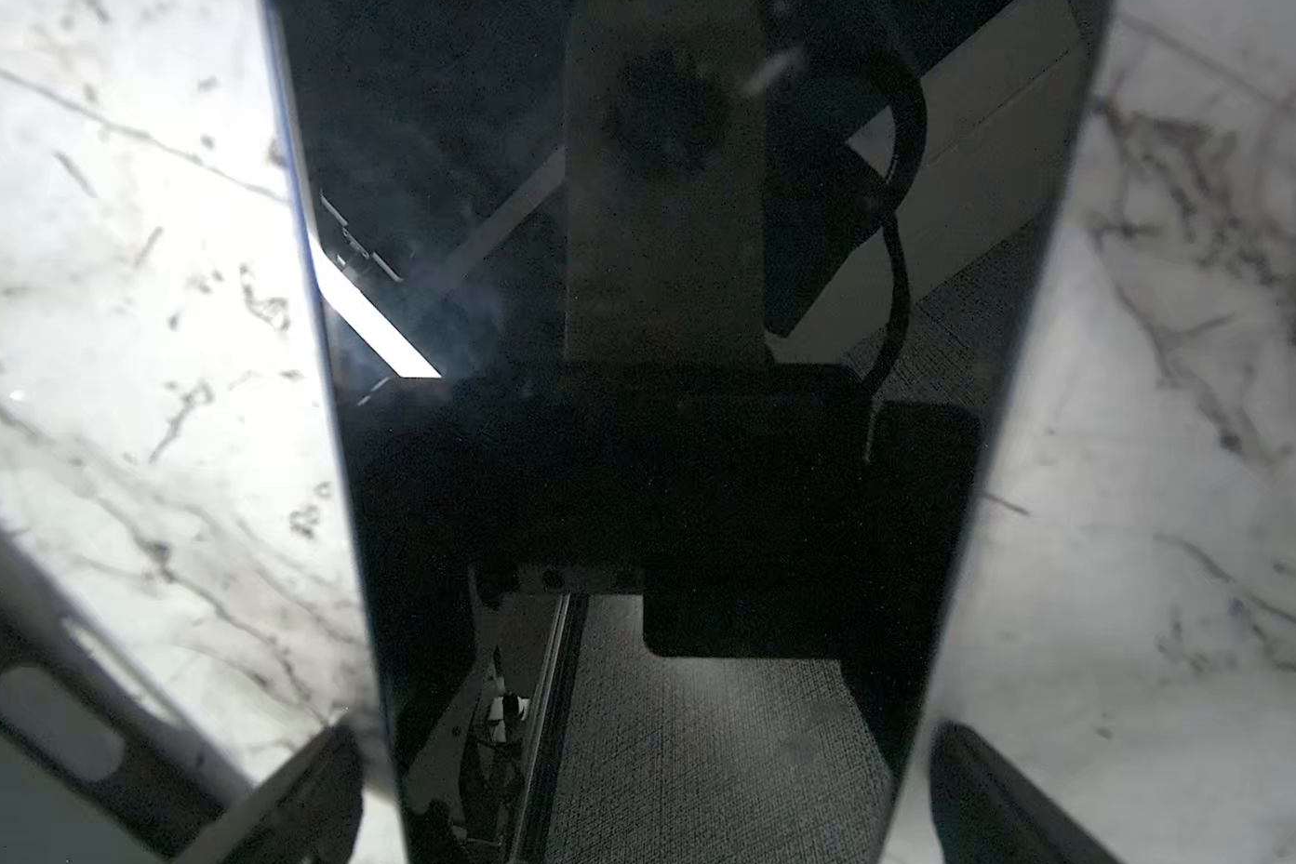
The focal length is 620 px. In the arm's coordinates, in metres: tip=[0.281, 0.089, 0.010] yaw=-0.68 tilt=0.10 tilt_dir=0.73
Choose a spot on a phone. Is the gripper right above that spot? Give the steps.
Phone: at (654, 469)
Going straight down, the gripper lands at: (643, 756)
Error right in the image ≈ 0.001 m
Error up in the image ≈ 0.048 m
Image right, in the arm's axes = (cos(yaw), sin(yaw)) = (cos(-0.68), sin(-0.68)) = (0.778, -0.629)
Image up, in the arm's axes = (-sin(yaw), cos(yaw)) = (0.629, 0.778)
Move = error right · image right + error up · image up = 0.001 · (0.778, -0.629) + 0.048 · (0.629, 0.778) = (0.031, 0.037) m
New position = tip + move = (0.281, 0.089) + (0.031, 0.037) = (0.312, 0.126) m
Distance to move = √(0.031² + 0.037²) = 0.048 m
Lined up (within 0.02 m)? 0.048 ≥ 0.02, so no
